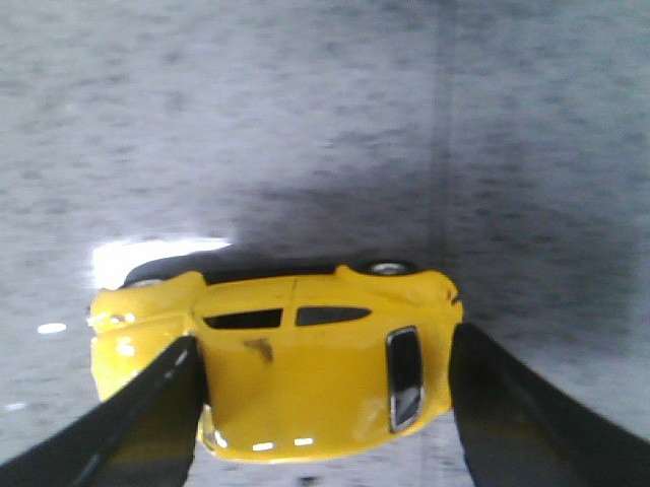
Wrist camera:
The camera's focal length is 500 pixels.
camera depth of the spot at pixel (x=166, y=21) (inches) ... 5.4
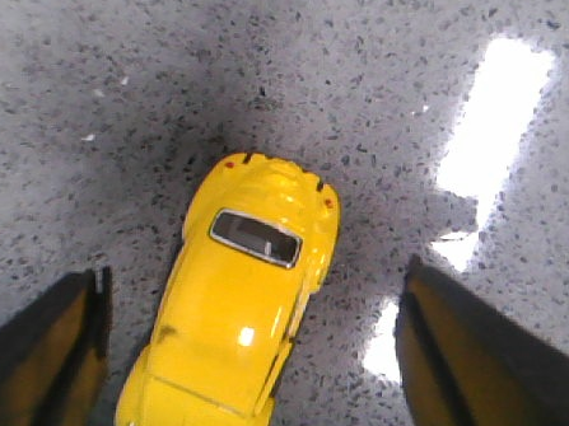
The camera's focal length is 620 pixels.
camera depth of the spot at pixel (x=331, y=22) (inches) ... 7.8
